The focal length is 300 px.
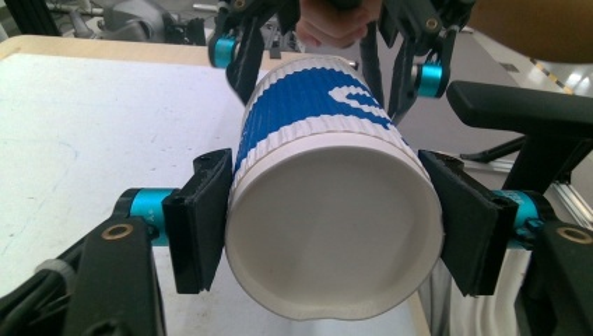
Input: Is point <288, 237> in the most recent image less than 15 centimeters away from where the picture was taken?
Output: Yes.
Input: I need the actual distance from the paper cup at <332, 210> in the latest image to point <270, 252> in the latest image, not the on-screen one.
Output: 2.1 centimeters.
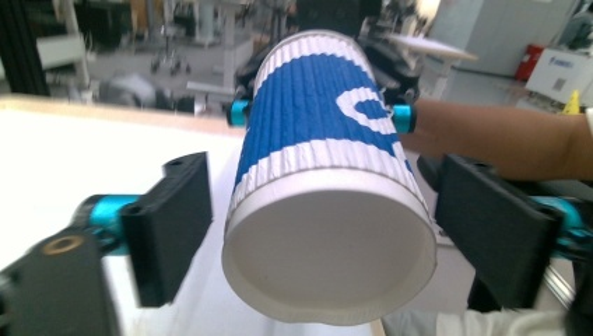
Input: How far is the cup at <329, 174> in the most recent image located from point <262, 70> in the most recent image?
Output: 11.6 centimeters.
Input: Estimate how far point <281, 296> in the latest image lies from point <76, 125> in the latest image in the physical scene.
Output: 48.9 centimeters.
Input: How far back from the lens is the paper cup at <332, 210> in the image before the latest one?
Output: 8.0 centimeters.
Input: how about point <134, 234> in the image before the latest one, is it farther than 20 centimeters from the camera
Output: No.
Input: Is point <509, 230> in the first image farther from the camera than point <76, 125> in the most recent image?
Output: No.
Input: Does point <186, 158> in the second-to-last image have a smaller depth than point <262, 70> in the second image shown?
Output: No.
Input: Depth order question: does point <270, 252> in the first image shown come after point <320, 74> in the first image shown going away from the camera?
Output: No.
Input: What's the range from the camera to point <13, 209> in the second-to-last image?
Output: 25.3 centimeters.
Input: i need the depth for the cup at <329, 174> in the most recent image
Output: 7.3 centimeters.
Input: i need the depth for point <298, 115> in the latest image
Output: 9.3 centimeters.
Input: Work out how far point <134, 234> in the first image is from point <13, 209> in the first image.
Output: 27.7 centimeters.
